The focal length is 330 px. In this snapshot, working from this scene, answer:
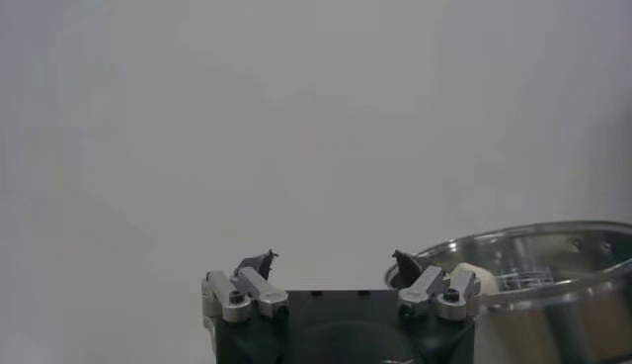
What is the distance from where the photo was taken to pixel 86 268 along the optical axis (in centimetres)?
64.2

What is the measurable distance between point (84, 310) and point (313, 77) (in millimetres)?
665

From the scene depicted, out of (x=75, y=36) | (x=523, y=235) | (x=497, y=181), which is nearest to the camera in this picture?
(x=523, y=235)

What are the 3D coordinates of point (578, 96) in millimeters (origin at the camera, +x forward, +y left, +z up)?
(781, -633, 210)

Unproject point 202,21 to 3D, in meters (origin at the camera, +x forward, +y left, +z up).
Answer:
(0.667, 0.237, 0.334)

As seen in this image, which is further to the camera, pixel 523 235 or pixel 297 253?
pixel 297 253

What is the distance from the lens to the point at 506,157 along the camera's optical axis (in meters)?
0.75

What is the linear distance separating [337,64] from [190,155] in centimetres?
36.5

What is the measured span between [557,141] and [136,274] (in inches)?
38.81

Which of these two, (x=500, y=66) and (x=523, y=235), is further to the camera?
(x=500, y=66)

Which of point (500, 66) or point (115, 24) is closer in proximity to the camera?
point (115, 24)

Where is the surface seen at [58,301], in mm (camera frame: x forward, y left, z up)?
(638, 514, -233)

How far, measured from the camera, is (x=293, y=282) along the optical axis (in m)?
0.68

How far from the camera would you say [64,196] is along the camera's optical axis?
25.02 inches

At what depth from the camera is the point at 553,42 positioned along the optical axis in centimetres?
77.9

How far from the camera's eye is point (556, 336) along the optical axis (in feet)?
0.90

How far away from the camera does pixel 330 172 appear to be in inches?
27.34

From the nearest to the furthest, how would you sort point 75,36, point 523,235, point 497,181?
point 523,235 → point 75,36 → point 497,181

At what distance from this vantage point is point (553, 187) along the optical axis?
75.8 cm

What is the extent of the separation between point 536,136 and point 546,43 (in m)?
0.23

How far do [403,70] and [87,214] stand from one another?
72.5cm

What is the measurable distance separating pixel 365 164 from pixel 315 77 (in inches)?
8.48

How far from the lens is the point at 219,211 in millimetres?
667
